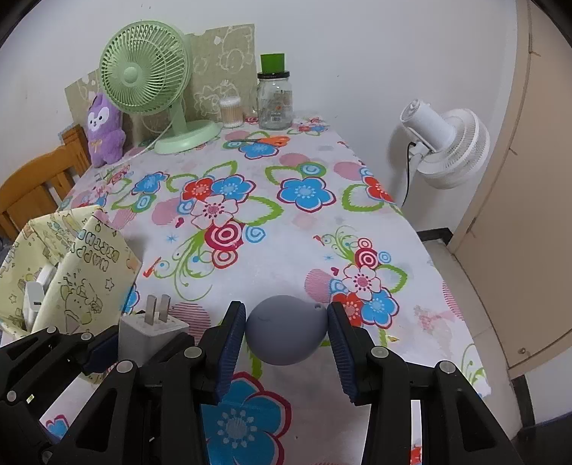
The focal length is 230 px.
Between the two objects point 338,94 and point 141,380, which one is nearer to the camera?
point 141,380

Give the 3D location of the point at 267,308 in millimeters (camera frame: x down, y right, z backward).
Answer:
(39, -9, -115)

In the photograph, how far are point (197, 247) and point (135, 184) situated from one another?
9.91 inches

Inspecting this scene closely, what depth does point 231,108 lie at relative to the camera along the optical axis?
20.04 inches

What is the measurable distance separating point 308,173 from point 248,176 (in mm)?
95

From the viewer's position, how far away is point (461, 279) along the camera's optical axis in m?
1.02

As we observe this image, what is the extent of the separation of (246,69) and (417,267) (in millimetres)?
605

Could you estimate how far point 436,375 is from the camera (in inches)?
2.27

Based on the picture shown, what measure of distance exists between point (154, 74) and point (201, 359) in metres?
0.46

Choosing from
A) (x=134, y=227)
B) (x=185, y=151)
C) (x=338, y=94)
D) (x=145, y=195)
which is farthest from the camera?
(x=338, y=94)

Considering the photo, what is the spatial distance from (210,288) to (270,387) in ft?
0.37

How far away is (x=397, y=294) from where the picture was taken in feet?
0.69

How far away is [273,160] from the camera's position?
1.306 feet

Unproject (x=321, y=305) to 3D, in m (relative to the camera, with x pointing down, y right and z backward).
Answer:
(0.038, 0.019, -0.117)

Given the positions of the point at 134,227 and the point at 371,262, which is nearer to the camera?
the point at 371,262

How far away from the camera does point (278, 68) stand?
413 mm

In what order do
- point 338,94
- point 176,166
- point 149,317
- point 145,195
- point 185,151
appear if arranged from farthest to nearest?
point 338,94 > point 185,151 > point 176,166 > point 145,195 > point 149,317

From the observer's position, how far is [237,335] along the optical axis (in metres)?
0.10

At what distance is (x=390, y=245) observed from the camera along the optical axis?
0.26 meters

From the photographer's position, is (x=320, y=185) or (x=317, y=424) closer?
(x=317, y=424)

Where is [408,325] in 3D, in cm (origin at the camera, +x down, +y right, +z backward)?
(8.5, 11.5, -18.4)

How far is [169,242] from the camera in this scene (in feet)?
0.88

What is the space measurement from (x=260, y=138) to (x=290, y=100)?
0.12 m
